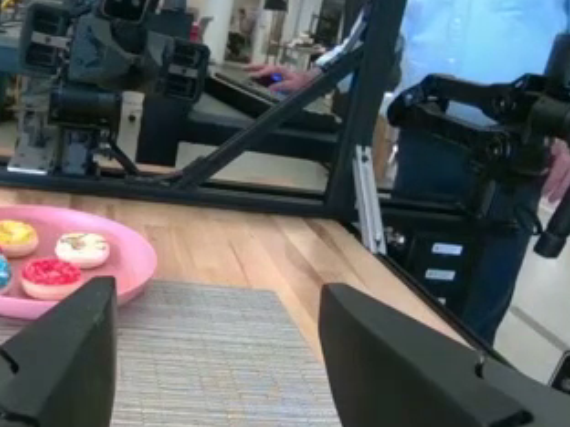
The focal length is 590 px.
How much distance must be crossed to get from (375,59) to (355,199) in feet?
0.63

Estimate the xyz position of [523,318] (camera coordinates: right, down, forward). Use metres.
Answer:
(0.872, 0.393, 2.424)

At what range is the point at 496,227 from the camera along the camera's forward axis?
37.64 inches

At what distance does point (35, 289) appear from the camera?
0.45 meters

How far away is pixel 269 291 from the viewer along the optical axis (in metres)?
0.59

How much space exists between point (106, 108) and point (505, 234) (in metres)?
0.64

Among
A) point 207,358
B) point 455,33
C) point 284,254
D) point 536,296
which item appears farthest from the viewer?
point 536,296

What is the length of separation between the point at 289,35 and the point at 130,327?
12.168ft

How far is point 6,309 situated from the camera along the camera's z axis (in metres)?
0.41

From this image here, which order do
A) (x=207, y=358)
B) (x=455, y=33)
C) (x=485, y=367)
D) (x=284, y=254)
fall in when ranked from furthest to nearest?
(x=455, y=33)
(x=284, y=254)
(x=207, y=358)
(x=485, y=367)

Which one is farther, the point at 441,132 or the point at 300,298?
the point at 441,132

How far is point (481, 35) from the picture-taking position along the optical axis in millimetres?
960

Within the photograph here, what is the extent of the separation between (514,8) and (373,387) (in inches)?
38.13

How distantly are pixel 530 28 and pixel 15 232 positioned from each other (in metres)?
0.80

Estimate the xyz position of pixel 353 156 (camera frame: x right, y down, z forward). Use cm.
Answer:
(8.8, -7.8, 83.1)

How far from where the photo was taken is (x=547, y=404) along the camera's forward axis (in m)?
0.07

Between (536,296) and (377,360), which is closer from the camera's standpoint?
(377,360)

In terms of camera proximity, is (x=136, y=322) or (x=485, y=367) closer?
(x=485, y=367)

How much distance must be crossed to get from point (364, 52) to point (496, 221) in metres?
0.35

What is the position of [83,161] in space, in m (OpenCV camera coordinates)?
(-0.246, -0.063, 0.689)

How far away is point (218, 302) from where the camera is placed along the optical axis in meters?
0.55

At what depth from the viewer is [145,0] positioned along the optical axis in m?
0.55

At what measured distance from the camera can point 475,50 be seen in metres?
0.97
